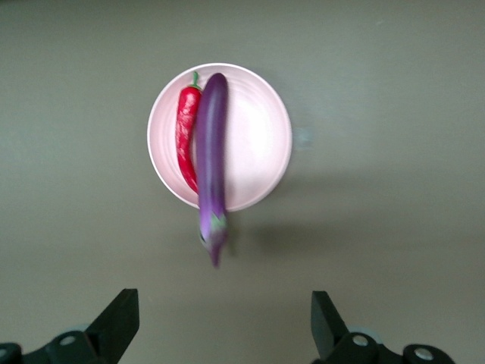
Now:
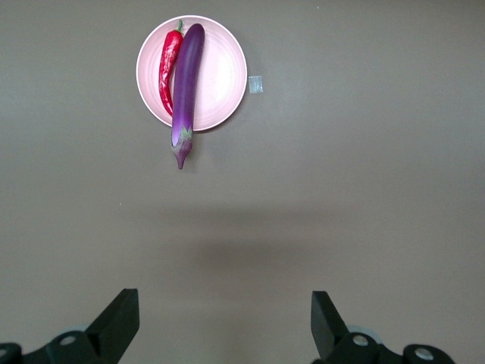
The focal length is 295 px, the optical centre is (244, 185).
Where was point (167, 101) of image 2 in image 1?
[189, 176]
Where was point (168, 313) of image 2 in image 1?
out of view
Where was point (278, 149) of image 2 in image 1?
[342, 221]
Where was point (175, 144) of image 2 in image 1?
[205, 237]
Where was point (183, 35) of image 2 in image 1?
[201, 90]
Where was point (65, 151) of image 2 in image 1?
[80, 243]
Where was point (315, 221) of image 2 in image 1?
[403, 311]
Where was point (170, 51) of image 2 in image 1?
[186, 115]
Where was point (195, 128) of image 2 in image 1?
[229, 206]
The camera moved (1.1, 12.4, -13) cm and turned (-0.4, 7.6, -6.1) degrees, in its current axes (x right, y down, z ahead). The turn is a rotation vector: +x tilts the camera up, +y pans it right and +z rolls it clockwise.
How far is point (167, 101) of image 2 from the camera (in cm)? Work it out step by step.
In image 1: (189, 176)
Lens distortion: small
With the camera's turn undone = (189, 176) rotated by (0.4, -7.6, 6.1) degrees = (149, 165)
Disparity in y = 165 − 101 = 64 px
Pixels from centre = 165 − 185 = -20 px
Depth = (focal length × move down − pixels from centre × move ahead) ÷ disparity = (295 × 12.4 − (-20) × (-13)) ÷ 64 = (3658 − 260) ÷ 64 = 3398 ÷ 64 = 53.1 cm
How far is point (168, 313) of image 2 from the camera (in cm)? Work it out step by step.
In image 1: out of view, so can't triangulate
Estimated depth ≈ 60.2 cm
